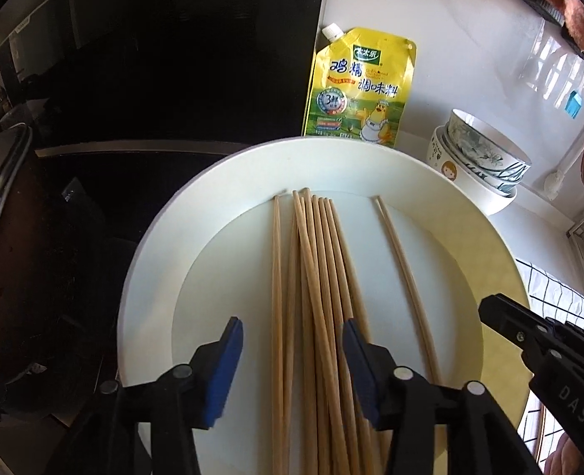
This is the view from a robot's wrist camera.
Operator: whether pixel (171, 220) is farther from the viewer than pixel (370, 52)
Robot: no
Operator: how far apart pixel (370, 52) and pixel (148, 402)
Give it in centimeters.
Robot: 36.7 cm
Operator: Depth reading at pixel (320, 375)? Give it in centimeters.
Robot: 14.8 cm
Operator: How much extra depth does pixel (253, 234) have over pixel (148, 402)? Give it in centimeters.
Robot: 14.8 cm
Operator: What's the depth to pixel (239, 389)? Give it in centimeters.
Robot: 14.2 cm
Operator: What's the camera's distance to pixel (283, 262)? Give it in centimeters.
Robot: 19.7 cm
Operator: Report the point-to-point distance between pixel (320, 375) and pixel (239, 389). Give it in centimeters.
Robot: 5.3 cm
